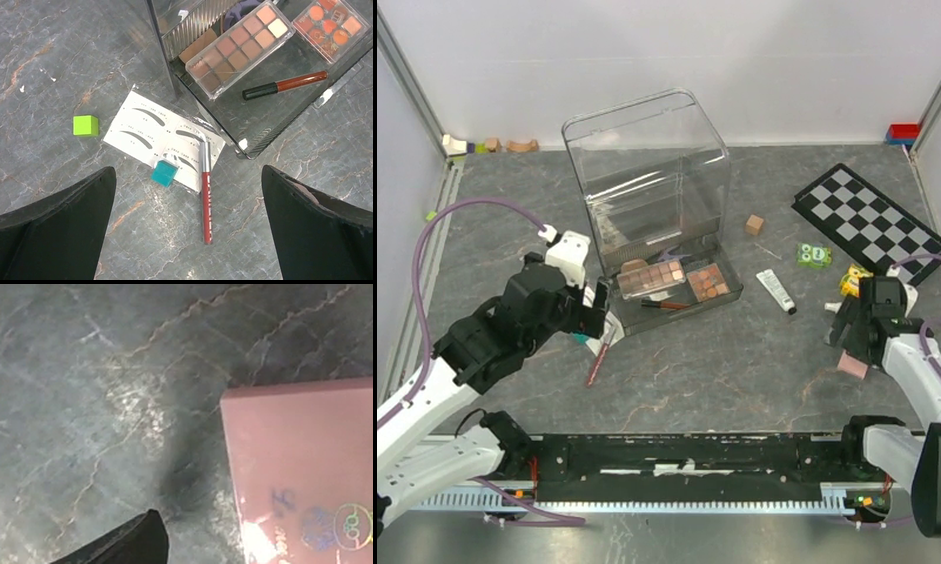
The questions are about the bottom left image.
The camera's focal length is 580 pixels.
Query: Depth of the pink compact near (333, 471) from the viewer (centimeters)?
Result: 13.7
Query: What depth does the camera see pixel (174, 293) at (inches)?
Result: 5.6
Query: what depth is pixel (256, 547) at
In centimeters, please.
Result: 14.8
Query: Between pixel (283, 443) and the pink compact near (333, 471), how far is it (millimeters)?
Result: 14
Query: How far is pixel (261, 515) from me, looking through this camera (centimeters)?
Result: 14.4
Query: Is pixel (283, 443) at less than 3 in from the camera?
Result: No.
